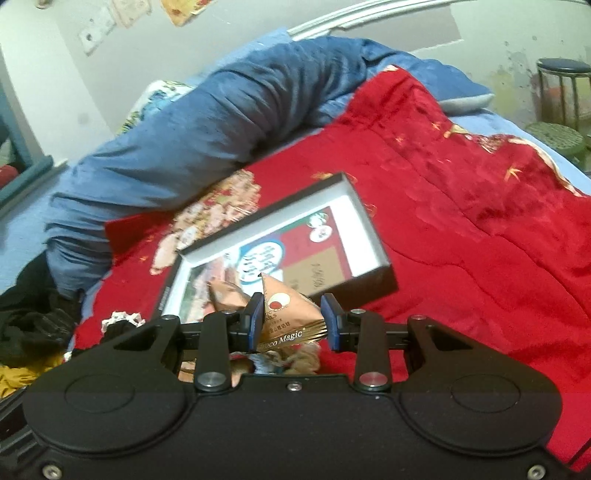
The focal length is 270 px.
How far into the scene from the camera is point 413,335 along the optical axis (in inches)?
3.00

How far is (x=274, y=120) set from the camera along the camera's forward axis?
28.91 inches

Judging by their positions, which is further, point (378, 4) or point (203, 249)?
point (378, 4)

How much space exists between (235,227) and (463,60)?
3.988ft

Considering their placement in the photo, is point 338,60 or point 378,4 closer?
point 338,60

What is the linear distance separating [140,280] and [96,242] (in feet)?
0.916

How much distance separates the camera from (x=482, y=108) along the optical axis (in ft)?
1.524

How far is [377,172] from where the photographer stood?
16.66 inches

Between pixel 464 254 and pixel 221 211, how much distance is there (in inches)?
20.01

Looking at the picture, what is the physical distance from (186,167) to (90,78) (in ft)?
3.946

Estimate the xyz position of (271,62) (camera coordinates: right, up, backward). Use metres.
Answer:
(-0.061, 0.453, -0.629)

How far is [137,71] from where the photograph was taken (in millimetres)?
1064

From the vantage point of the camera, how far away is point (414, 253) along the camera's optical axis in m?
0.272

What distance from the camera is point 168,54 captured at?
1016 mm

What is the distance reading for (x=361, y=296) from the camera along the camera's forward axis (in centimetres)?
24.2

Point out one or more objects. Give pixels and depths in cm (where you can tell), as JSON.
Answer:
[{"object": "box", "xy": [373, 286], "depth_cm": 23.6}, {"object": "copper Choco Magic candy packet", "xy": [286, 314], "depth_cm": 12.9}, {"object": "stool", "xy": [562, 89]}]

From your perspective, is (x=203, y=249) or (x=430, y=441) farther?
(x=203, y=249)

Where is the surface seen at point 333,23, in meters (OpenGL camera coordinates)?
(0.161, 0.864, -0.886)
